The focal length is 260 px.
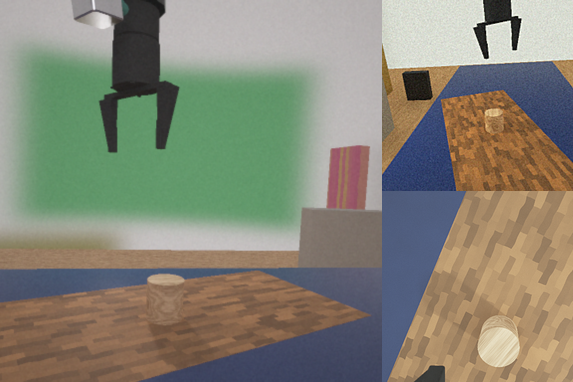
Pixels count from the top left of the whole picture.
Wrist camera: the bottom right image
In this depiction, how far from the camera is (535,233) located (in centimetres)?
32.8

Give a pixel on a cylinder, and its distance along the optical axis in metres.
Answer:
(499, 341), 0.304 metres

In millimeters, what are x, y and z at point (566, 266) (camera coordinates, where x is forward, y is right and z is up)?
(331, 115, 26)

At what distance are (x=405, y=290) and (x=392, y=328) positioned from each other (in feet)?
0.194

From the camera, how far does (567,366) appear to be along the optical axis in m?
0.354

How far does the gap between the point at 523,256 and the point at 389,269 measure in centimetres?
18.1

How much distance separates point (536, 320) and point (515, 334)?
5.1cm

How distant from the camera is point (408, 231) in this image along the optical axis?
1.132 ft

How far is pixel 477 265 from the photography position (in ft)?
1.125

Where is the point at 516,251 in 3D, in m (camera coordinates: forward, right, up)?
(0.335, 0.051, 0.045)

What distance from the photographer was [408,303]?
1.187ft

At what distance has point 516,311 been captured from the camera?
0.348m

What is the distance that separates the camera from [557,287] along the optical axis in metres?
0.337

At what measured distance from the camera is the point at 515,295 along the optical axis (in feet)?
1.131
